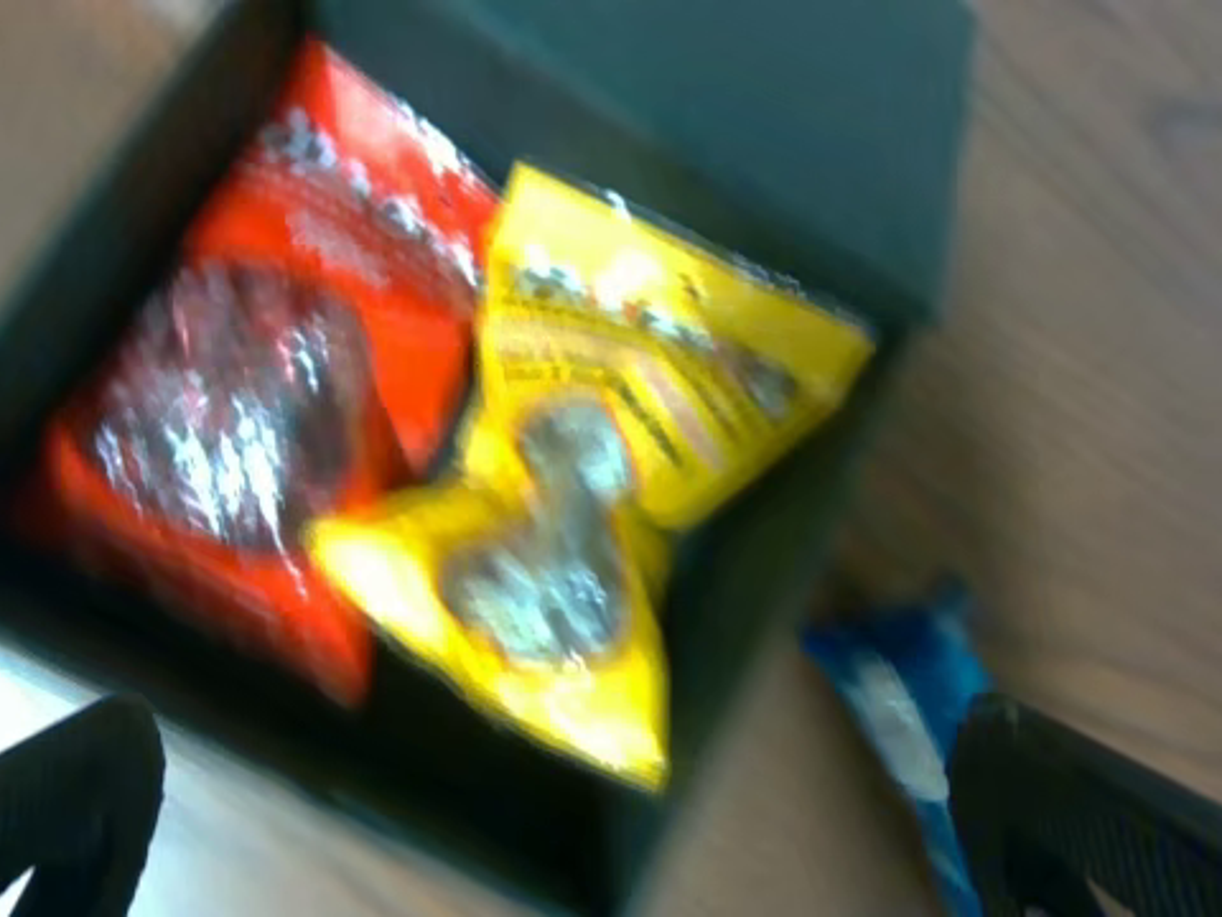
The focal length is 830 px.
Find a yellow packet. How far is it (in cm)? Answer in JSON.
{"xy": [665, 368], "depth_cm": 23.1}
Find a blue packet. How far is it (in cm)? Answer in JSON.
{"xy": [897, 661], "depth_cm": 26.8}
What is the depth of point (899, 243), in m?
0.228
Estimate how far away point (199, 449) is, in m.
0.225
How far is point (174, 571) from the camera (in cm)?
23.2
